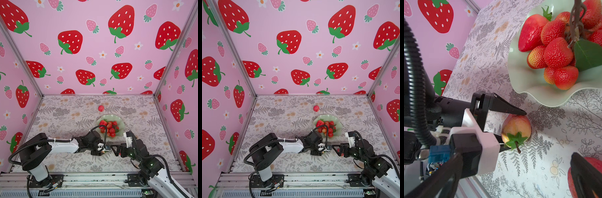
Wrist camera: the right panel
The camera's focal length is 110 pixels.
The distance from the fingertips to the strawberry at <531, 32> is 20.5 centimeters.
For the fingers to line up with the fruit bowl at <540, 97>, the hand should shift 3.8 centimeters to the right.
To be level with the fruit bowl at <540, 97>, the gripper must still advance 8.8 centimeters.
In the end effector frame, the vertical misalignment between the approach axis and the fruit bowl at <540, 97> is 0.9 centimeters up.
